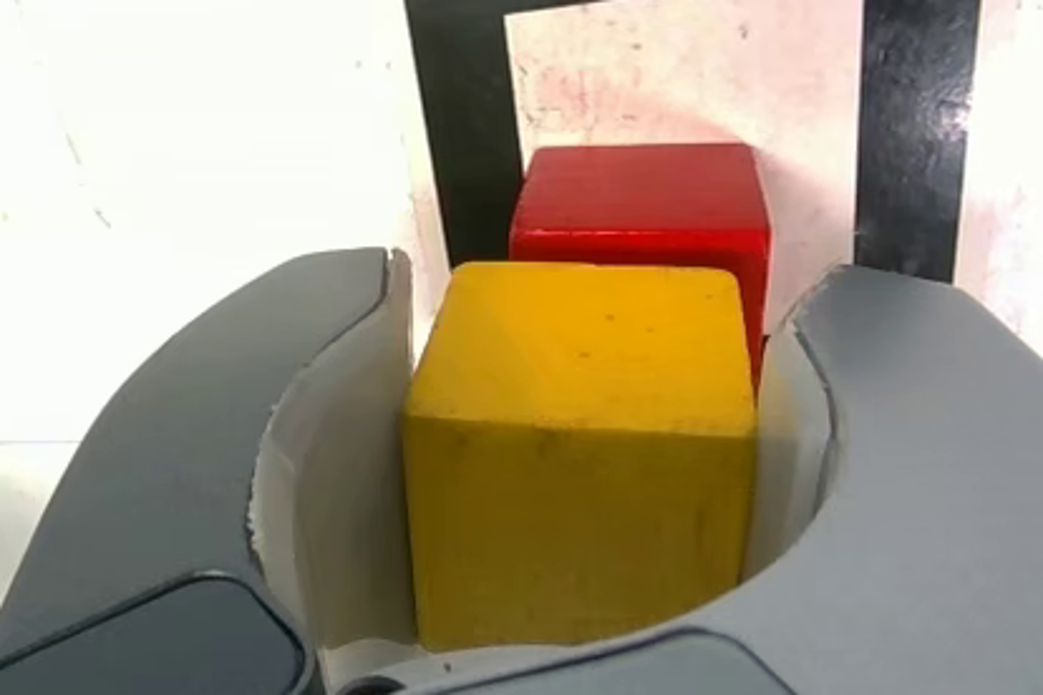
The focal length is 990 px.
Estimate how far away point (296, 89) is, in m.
0.195
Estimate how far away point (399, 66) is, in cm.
18.9
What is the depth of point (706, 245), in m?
0.151
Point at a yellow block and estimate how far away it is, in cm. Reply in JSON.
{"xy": [578, 416], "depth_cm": 11.2}
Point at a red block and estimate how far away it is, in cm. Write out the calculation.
Position in the image: (683, 207)
Edge pixels: (509, 243), (768, 264)
Span in pixels = sqrt((768 - 509)^2 + (264 - 243)^2) = 260 px
Physical span: about 4.0 cm
Distance from the camera = focal length * physical span / span in pixels = 990 * 4.0 / 260 = 15.2 cm
